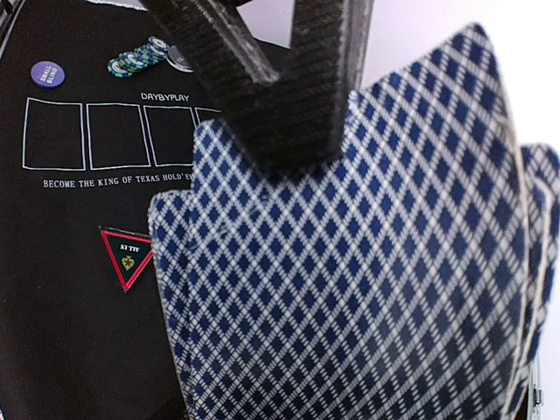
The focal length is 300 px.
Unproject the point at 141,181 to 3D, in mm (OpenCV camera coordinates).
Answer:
(-154, -30, 302)

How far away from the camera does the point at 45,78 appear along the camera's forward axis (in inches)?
10.06

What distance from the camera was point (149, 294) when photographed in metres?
0.26

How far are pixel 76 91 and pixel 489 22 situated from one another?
0.74m

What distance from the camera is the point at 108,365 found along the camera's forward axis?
0.20 meters

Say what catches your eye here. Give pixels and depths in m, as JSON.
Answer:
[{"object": "DAYBYPLAY mat", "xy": [80, 263], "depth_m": 0.224}, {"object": "cards", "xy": [350, 290], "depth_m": 0.046}]

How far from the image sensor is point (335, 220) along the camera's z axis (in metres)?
0.05

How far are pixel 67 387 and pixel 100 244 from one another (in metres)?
0.14

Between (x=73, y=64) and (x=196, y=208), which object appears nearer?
(x=196, y=208)

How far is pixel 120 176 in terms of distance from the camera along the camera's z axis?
0.943 ft

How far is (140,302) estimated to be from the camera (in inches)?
9.74

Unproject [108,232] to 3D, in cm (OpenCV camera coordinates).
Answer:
(-16.8, 2.3, 25.5)

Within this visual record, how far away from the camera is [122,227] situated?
267 mm

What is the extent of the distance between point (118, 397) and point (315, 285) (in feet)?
0.84

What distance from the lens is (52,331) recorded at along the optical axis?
182 millimetres

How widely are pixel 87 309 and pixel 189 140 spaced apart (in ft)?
0.79

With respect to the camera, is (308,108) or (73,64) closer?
(308,108)
